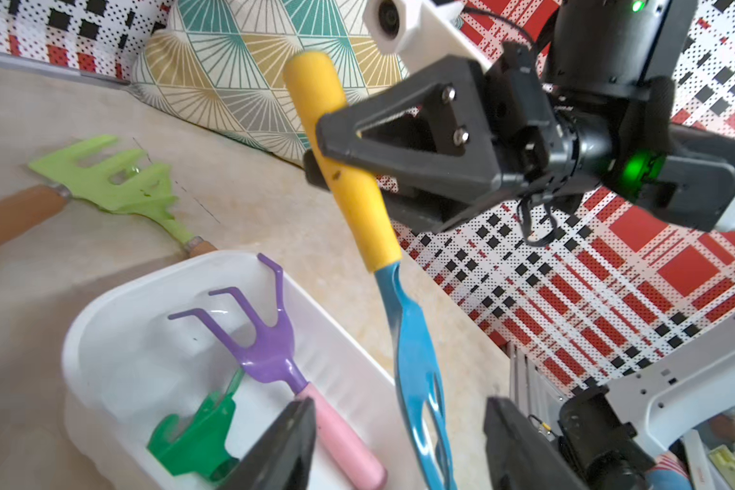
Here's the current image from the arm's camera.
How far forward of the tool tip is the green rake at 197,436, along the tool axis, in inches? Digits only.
2.8
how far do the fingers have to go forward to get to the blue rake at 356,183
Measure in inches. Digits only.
2.9
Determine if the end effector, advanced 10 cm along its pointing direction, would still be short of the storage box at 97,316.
no
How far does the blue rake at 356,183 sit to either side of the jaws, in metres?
0.018 left
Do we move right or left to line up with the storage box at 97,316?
left
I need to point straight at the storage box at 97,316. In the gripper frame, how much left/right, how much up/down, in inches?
6.7 left, 1.3 down
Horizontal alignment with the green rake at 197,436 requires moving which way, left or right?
left
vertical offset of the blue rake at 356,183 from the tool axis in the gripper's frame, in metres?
0.042 up
